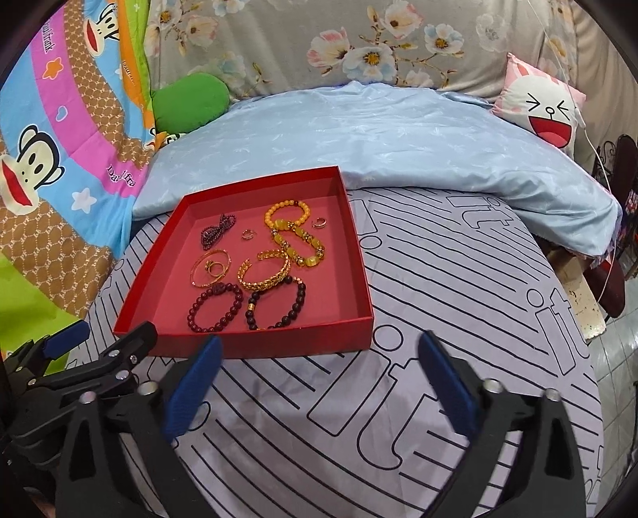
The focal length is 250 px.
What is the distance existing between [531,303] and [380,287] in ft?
0.56

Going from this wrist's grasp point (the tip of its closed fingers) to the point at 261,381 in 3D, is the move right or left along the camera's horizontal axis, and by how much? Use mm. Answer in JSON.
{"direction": "left", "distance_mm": 49}

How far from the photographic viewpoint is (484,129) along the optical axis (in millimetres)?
487

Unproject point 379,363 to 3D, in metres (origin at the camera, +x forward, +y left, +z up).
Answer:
(0.184, -0.047, -0.076)

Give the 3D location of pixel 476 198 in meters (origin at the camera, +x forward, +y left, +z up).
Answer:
(0.322, -0.245, 0.110)

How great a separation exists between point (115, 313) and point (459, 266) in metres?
0.44

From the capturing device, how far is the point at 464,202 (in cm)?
31.3

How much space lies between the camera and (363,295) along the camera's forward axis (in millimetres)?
193

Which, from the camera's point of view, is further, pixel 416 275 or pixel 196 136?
pixel 196 136

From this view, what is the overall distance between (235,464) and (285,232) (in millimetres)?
261

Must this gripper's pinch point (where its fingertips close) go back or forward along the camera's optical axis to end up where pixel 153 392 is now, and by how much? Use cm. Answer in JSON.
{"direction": "back", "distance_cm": 7.0}

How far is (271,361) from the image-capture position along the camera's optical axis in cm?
19.7

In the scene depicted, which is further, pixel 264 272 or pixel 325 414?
pixel 264 272

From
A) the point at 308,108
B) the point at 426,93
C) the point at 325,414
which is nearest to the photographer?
the point at 325,414

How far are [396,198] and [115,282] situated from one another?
0.45 m

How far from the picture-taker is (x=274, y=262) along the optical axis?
27.5 cm

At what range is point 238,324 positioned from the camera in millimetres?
223

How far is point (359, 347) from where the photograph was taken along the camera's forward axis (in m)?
0.19

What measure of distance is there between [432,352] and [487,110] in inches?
42.34

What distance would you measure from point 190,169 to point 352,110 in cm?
46.6

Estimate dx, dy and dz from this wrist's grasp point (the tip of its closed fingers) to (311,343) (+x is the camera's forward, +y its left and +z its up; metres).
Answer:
(0.048, 0.008, -0.019)

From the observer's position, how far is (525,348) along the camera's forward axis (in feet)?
0.52

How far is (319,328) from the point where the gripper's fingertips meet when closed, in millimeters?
33

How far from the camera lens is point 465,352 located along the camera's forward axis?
0.17 m

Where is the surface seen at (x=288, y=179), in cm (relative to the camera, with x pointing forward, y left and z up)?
(32.5, 4.3, 12.3)

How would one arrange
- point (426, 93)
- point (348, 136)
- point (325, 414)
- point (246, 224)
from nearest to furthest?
1. point (325, 414)
2. point (246, 224)
3. point (348, 136)
4. point (426, 93)

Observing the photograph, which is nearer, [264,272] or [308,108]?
[264,272]
